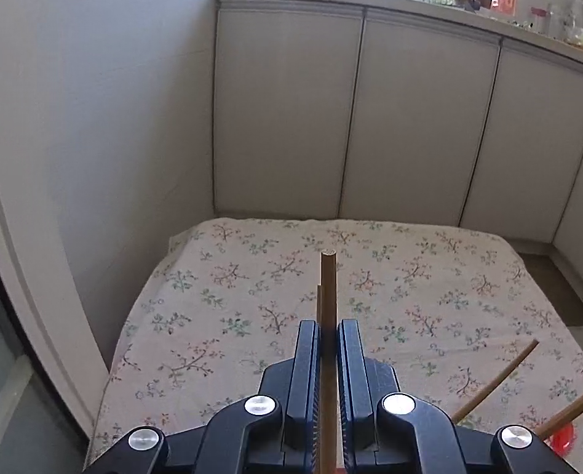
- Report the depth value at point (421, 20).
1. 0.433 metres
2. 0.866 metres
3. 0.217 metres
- 2.
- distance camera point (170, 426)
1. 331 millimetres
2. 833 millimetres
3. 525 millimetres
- 1.
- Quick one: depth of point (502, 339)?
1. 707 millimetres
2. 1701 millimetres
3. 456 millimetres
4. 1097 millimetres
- 3.
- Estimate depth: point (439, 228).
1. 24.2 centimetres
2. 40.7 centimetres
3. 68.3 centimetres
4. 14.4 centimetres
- 3.
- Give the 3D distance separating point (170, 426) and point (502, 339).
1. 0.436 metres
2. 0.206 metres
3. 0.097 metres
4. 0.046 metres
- 1.
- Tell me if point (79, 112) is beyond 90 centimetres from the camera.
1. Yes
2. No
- 2.
